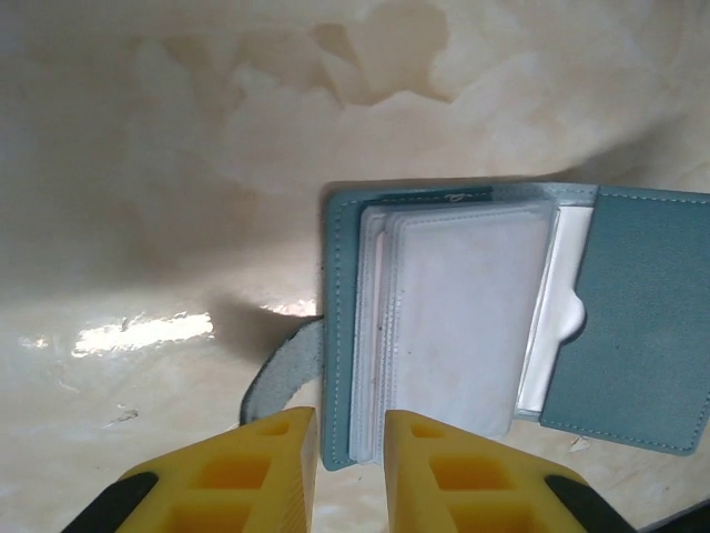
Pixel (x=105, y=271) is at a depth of 0.112 metres.
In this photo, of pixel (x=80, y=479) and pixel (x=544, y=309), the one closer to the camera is pixel (x=80, y=479).
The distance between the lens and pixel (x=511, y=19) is 0.128 metres.
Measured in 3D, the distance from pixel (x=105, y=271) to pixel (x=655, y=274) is 0.175 metres.
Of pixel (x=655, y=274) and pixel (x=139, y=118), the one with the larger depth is pixel (x=655, y=274).
